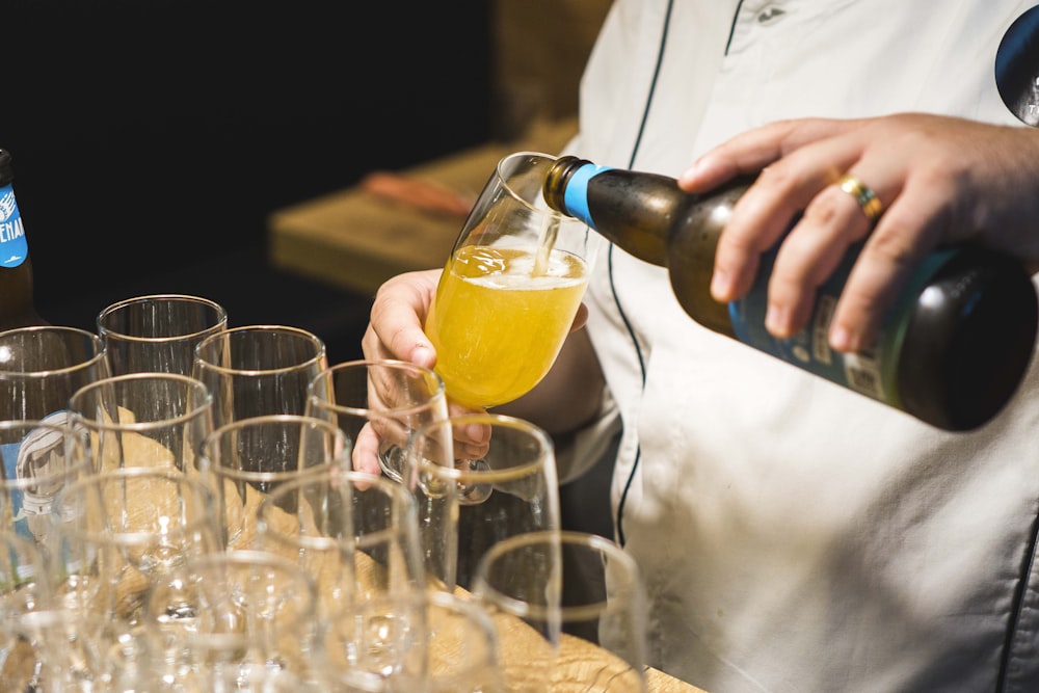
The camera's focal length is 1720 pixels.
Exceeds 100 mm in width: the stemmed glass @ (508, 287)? no
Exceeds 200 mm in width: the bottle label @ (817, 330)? no
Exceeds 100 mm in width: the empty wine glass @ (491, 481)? no
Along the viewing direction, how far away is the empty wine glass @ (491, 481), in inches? 26.9 in
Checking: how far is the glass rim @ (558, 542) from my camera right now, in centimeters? 66.7 cm
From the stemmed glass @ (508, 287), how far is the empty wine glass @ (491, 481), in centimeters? 22.3 cm
